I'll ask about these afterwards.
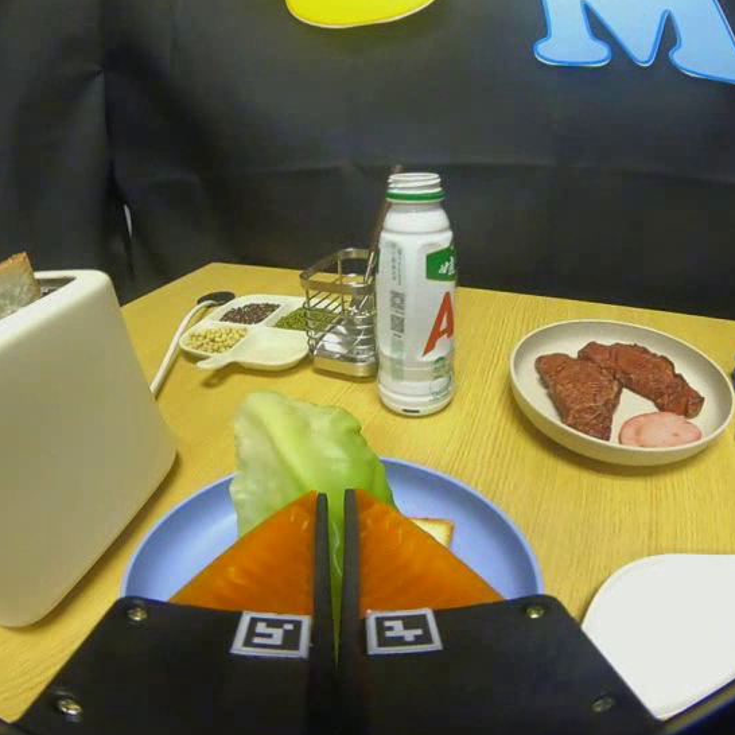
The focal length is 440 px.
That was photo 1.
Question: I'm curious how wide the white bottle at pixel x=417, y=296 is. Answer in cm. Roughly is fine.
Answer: 6 cm

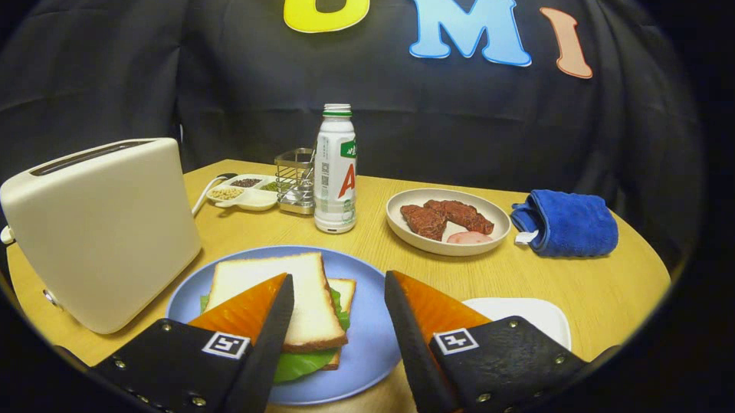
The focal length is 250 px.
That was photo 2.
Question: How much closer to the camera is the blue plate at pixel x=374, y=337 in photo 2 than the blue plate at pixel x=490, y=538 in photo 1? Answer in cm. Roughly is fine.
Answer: 3 cm

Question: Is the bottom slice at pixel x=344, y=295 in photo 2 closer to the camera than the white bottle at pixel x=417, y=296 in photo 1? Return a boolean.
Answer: true

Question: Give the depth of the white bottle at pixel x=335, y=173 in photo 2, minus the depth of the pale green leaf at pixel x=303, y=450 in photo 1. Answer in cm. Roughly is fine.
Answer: 19 cm

